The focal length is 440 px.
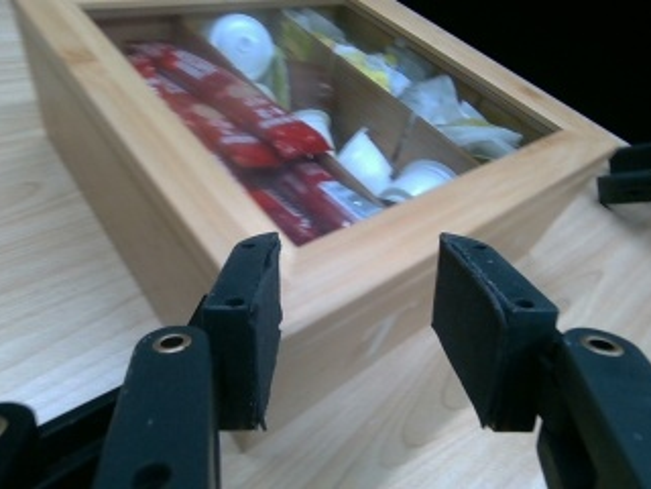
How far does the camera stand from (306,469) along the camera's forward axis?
0.580 feet

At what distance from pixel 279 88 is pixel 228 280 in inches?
7.69

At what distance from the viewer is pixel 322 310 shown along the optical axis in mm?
122

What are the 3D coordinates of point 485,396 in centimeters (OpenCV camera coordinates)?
(2.9, 2.7, 8.0)

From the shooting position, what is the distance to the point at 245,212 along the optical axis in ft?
0.46

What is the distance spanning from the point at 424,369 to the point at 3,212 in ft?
0.76

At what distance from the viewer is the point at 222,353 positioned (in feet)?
0.24

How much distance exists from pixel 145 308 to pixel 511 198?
6.71 inches

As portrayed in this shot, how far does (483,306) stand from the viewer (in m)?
0.08

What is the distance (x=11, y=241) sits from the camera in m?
0.21

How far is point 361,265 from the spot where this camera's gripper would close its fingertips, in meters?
0.02

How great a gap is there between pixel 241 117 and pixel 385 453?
159 millimetres

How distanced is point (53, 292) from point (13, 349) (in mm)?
31

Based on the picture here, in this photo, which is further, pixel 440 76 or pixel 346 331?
pixel 440 76

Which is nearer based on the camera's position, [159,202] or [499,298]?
[499,298]

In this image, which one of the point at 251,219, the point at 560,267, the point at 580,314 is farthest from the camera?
the point at 560,267

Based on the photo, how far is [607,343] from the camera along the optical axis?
69mm

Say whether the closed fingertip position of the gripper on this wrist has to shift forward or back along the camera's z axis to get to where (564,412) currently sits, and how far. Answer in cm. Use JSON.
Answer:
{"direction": "back", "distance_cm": 4.6}

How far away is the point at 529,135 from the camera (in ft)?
0.81

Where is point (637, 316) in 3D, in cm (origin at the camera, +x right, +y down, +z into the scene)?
(20.0, 4.6, 28.6)

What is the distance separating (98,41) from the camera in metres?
0.19

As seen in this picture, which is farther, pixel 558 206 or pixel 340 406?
pixel 558 206

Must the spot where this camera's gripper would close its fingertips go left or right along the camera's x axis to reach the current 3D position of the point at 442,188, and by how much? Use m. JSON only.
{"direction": "right", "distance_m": 0.039}

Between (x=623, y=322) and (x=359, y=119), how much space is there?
208 mm

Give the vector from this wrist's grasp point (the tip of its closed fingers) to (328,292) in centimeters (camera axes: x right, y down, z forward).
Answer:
(-0.6, 0.6, 1.3)

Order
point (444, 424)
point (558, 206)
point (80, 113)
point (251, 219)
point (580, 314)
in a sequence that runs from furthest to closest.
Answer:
1. point (580, 314)
2. point (558, 206)
3. point (444, 424)
4. point (80, 113)
5. point (251, 219)

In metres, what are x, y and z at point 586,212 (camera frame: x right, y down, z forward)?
(0.208, -0.025, 0.355)
